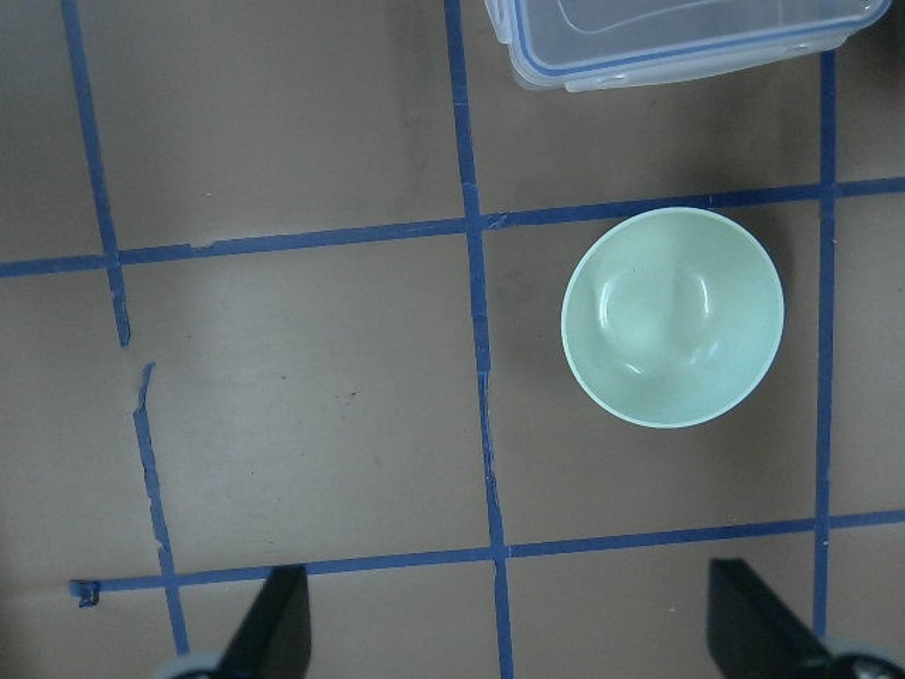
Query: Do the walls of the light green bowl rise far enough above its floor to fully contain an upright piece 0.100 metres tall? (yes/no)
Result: no
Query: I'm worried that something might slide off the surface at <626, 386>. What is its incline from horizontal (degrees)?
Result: 63 deg
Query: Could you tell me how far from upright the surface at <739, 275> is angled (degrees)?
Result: 26 deg
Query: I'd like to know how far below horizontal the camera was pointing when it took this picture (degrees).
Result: 79 deg
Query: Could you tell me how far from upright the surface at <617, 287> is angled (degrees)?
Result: 86 deg
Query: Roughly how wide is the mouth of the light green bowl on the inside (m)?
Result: 0.128 metres
